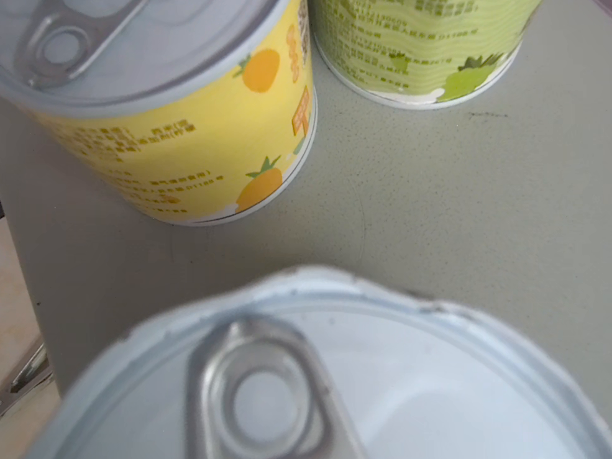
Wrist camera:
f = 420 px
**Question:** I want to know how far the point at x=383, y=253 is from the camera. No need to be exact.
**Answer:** roughly 12 cm

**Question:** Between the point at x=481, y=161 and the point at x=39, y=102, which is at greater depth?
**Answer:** the point at x=481, y=161

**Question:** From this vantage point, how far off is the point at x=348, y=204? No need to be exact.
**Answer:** roughly 13 cm

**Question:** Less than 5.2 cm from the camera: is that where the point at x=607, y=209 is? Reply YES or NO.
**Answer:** NO

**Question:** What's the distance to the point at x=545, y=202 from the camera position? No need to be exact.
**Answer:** roughly 12 cm

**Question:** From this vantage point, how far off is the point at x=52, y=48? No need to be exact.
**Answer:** roughly 8 cm

